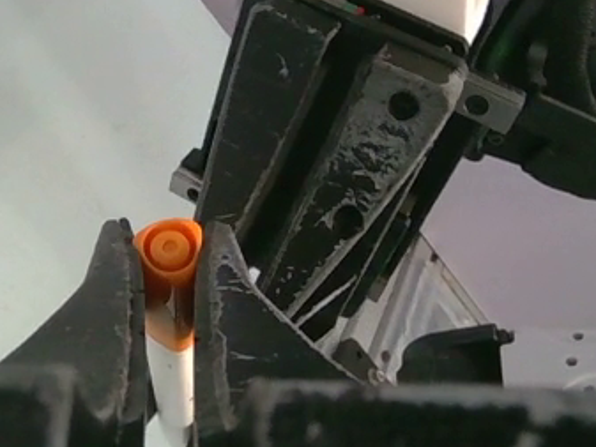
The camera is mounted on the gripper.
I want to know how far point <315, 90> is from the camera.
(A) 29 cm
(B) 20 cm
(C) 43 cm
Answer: (B)
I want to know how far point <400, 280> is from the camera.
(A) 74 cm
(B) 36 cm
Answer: (A)
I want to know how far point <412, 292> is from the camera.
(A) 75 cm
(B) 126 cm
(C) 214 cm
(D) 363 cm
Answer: (A)
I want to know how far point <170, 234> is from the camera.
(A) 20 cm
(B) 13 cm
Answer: (B)
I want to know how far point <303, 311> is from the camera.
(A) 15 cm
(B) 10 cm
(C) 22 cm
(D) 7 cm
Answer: (C)
